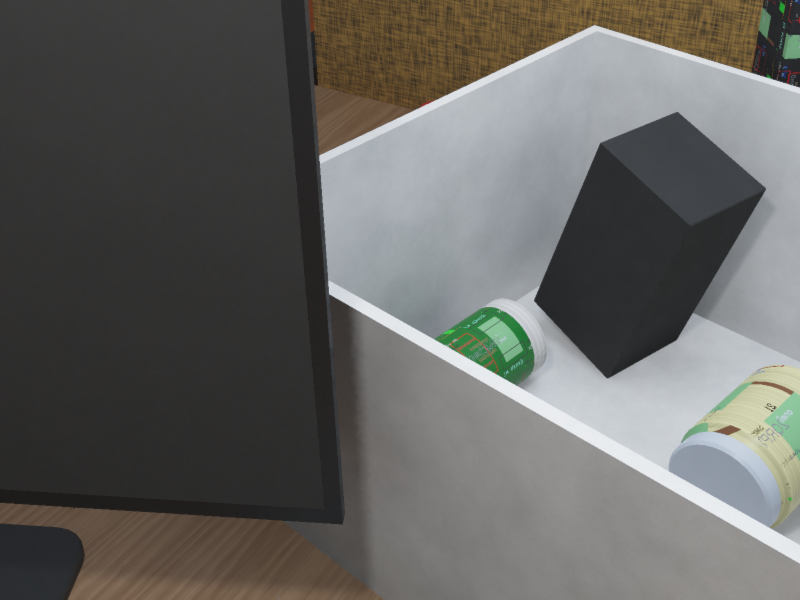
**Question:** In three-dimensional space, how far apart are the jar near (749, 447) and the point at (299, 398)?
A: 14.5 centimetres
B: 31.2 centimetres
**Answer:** B

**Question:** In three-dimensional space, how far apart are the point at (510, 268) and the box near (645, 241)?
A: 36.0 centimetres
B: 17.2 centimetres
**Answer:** B

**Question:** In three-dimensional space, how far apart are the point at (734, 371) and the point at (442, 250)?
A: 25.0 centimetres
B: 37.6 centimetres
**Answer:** A

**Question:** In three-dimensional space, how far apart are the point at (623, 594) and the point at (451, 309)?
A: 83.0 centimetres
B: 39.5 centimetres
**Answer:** B

